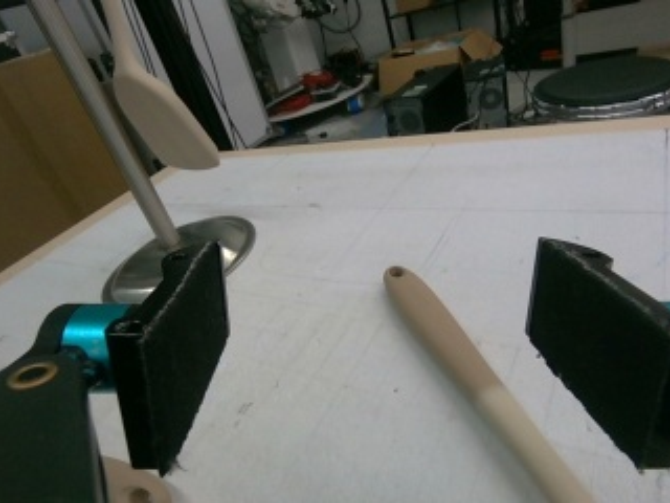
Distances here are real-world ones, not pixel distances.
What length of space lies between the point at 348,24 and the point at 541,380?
366.6 centimetres

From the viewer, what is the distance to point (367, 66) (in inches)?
135.99

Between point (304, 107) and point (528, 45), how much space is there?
1.433m

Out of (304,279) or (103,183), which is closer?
(304,279)

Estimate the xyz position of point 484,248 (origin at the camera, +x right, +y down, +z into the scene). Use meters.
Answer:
(0.100, -0.002, 0.306)

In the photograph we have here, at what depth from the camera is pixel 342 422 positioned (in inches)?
8.72

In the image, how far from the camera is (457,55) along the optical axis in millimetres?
2450

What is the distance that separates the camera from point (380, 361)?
9.77 inches

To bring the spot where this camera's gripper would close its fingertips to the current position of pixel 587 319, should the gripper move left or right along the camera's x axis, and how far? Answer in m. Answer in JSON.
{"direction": "right", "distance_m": 0.039}

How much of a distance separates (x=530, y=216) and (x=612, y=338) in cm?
26.1

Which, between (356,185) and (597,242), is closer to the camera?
(597,242)

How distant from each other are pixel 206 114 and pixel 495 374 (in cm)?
148.0

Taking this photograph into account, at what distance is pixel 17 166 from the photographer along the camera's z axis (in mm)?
1792

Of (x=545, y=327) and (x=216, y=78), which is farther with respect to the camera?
(x=216, y=78)

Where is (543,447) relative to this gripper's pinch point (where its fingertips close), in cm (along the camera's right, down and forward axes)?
(6.9, 6.6, 5.6)

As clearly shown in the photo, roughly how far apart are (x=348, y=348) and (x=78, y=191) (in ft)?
6.788

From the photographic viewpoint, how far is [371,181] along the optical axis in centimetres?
44.6

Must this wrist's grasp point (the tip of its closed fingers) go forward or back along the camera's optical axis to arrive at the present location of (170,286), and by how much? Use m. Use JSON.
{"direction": "back", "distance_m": 0.035}

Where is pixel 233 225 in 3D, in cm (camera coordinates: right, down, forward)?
(-9.9, -2.5, 44.2)

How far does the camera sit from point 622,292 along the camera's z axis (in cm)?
7.6

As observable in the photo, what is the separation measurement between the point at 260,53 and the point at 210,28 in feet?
3.030

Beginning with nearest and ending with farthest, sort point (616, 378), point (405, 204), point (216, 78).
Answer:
1. point (616, 378)
2. point (405, 204)
3. point (216, 78)

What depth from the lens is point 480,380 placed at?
0.651 ft

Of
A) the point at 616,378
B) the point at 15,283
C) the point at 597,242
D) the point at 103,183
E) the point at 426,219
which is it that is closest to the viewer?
the point at 616,378

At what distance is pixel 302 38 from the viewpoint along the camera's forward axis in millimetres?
3293

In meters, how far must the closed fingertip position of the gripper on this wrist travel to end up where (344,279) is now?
0.209

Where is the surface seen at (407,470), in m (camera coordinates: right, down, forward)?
(0.031, 0.093, 0.193)
